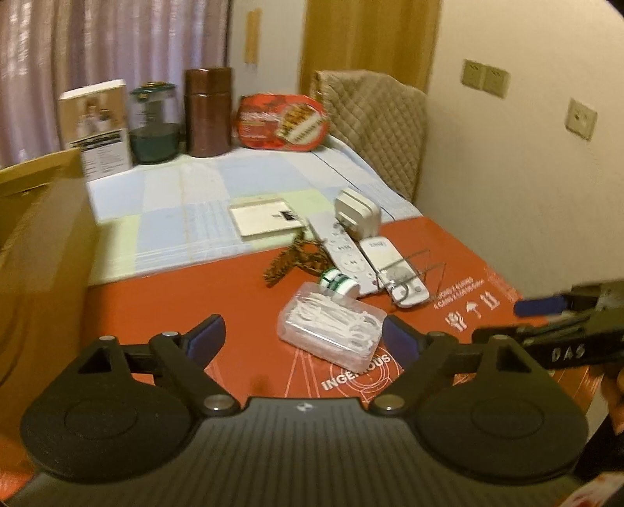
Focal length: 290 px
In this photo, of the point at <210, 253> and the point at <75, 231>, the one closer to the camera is the point at <75, 231>.
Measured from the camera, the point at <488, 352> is 7.5 centimeters away.
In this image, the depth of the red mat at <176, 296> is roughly 27.4 centimeters.
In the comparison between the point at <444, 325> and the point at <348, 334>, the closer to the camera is the point at <348, 334>.
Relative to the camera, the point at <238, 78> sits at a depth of 107.2 centimeters.
